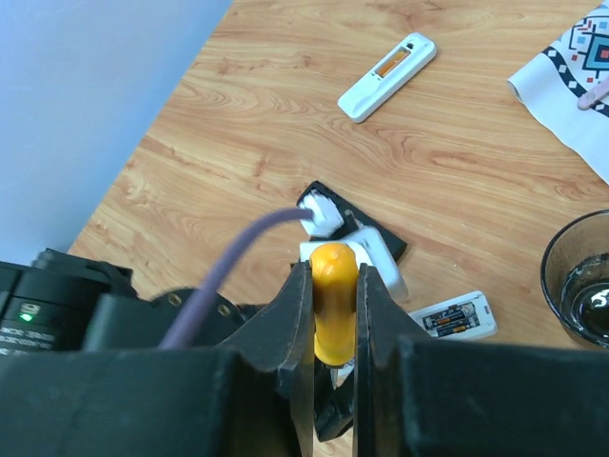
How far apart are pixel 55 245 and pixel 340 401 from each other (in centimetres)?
71.3

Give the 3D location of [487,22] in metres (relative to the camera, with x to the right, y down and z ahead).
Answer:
(0.216, -0.243, 0.462)

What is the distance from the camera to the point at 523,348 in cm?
3.3

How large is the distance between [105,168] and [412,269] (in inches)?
25.25

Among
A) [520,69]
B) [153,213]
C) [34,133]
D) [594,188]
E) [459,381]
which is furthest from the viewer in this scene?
[34,133]

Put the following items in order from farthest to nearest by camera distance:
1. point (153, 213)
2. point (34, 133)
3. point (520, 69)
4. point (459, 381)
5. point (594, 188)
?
point (34, 133), point (153, 213), point (520, 69), point (594, 188), point (459, 381)

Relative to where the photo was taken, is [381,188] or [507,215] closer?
[507,215]

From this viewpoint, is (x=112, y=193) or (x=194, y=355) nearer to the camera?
(x=194, y=355)

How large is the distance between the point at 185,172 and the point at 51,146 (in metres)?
0.257

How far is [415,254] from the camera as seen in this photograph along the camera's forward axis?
39.8cm

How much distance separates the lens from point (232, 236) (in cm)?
54.2

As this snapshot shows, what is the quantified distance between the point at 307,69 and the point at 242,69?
0.145 meters

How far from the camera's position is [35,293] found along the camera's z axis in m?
0.218

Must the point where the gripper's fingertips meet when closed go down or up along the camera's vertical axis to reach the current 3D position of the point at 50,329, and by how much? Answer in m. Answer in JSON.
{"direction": "down", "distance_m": 0.035}

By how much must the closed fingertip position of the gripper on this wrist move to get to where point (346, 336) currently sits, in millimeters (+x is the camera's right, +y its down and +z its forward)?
(10, 21, -7)

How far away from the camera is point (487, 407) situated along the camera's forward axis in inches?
1.21

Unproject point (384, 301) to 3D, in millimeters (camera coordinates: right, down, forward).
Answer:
(20, 18, 102)

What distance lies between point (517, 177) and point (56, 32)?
2.348 feet

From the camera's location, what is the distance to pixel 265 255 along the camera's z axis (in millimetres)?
498

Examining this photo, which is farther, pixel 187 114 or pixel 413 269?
pixel 187 114

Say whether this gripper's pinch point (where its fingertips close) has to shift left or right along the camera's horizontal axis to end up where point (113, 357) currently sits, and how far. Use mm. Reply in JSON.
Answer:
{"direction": "left", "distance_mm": 21}

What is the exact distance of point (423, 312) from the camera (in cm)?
35.6

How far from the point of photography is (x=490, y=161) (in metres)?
0.393

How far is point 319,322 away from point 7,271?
178mm

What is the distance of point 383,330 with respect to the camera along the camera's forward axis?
3.30 inches

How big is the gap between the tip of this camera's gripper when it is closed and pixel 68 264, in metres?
0.168

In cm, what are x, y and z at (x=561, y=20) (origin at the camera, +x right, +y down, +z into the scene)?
(27.4, -22.2, 41.1)
